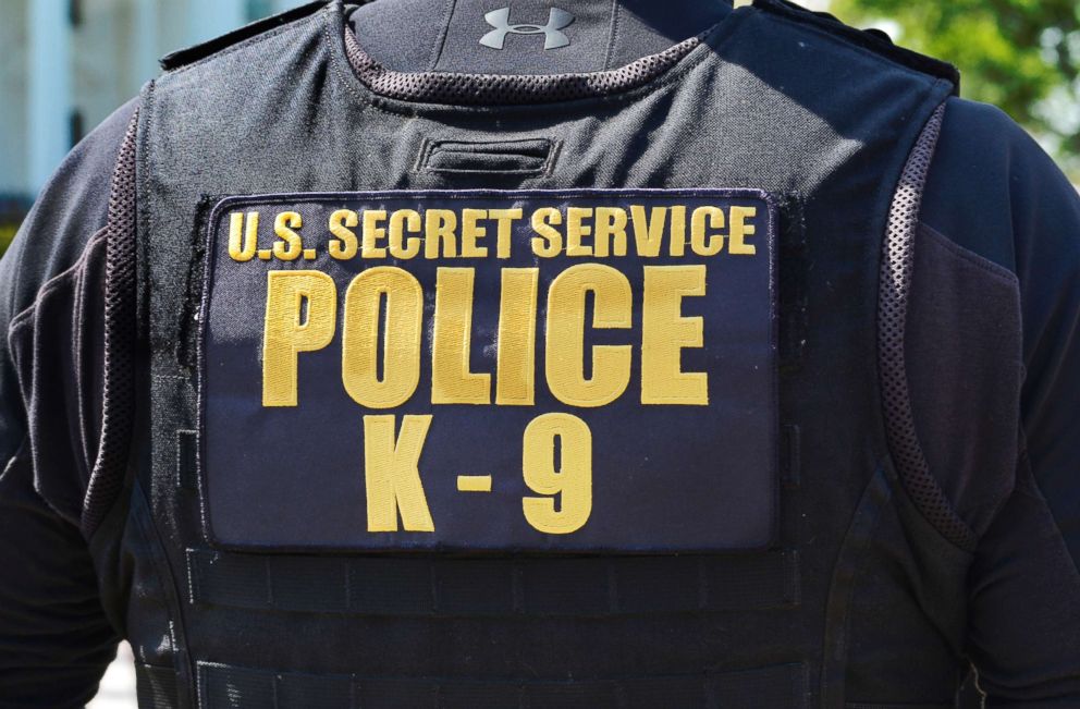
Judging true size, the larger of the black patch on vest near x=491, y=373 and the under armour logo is the black patch on vest.
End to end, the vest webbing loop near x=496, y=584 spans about 29 centimetres.
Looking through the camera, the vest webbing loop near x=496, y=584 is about 102 centimetres away.
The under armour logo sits 106 centimetres from the camera.
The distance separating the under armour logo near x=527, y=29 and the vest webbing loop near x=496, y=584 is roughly 28 centimetres.
